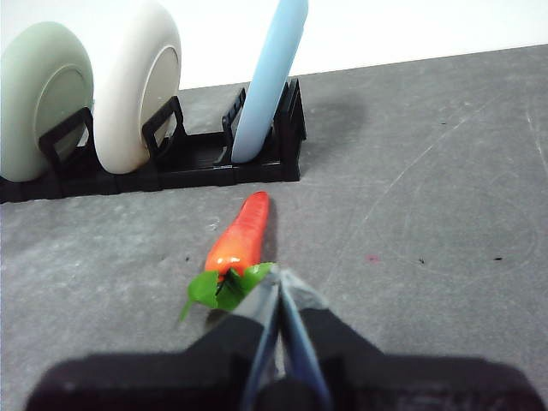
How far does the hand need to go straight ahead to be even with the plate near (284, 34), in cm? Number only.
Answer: 24.7
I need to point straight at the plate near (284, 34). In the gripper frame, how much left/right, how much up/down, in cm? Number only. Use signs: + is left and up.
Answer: (-0.4, 8.8)
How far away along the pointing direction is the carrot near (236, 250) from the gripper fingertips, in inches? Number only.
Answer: 5.6
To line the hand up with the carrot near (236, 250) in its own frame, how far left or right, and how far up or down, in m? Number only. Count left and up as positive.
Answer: (0.033, -0.065)
